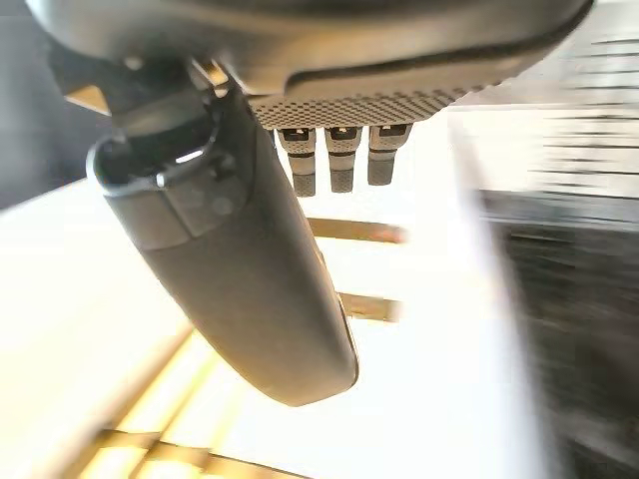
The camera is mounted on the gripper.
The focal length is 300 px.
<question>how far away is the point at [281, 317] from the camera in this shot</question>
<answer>81 mm</answer>
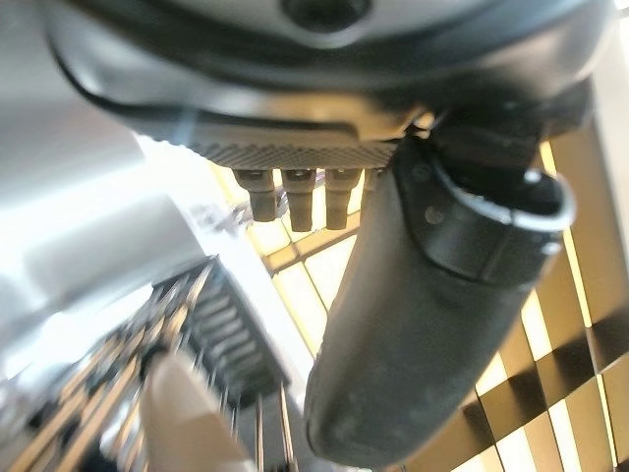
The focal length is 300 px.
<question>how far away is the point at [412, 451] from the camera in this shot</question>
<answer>80 mm</answer>
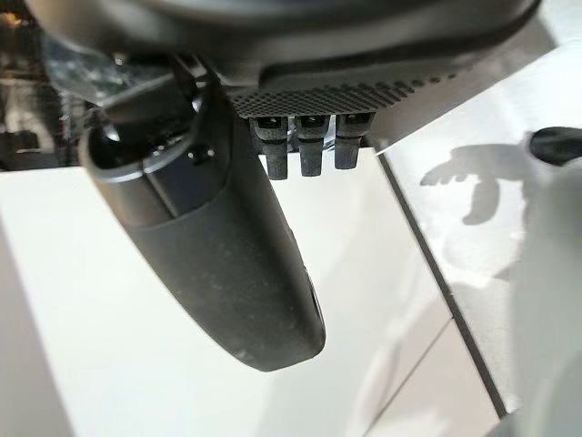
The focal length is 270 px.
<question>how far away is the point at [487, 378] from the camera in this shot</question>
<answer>662 mm</answer>
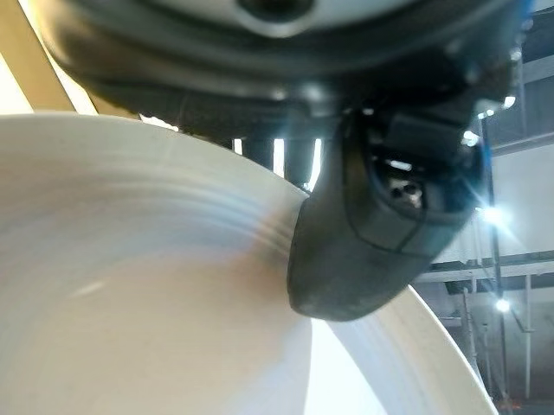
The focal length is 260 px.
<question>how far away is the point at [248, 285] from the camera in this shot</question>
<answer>86 mm</answer>
